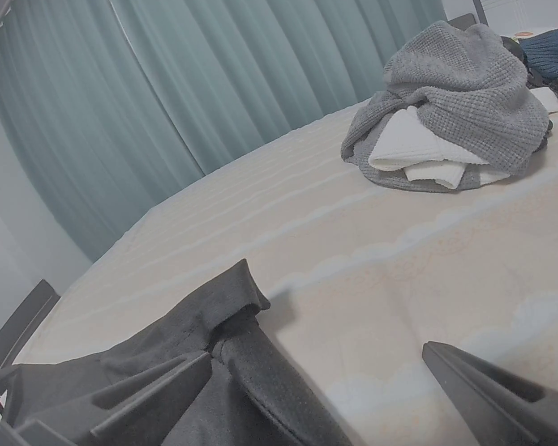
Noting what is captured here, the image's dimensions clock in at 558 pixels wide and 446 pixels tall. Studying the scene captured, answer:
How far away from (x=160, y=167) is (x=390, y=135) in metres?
1.648

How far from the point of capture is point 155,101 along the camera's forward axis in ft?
4.209

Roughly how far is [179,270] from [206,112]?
128.2 centimetres

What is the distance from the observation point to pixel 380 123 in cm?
23.3

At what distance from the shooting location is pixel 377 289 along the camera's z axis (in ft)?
0.357

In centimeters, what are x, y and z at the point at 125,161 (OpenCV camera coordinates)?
(-111.1, -44.8, 151.4)

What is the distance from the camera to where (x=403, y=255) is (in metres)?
0.119

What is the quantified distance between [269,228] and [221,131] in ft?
4.203

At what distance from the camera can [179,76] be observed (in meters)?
1.187

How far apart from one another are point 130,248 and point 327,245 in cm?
61.9

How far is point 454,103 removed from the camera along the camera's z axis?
11.8cm

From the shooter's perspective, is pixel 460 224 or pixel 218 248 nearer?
pixel 460 224

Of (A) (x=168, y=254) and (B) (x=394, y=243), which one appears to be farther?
(A) (x=168, y=254)

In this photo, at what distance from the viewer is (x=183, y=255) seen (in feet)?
0.986

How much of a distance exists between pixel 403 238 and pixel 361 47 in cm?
136.6

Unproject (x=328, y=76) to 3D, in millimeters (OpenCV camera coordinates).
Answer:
(251, -802, 1127)

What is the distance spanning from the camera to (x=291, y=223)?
8.69 inches

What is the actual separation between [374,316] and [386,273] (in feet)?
0.092

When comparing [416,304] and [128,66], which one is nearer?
[416,304]

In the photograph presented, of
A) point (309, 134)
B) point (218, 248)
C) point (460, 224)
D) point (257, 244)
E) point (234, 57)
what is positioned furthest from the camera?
point (234, 57)

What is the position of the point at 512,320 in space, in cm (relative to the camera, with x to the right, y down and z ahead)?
(8.9, 3.7, 5.7)

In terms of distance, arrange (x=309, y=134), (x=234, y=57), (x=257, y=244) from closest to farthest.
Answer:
1. (x=257, y=244)
2. (x=309, y=134)
3. (x=234, y=57)

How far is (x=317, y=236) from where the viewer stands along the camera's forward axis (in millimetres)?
179
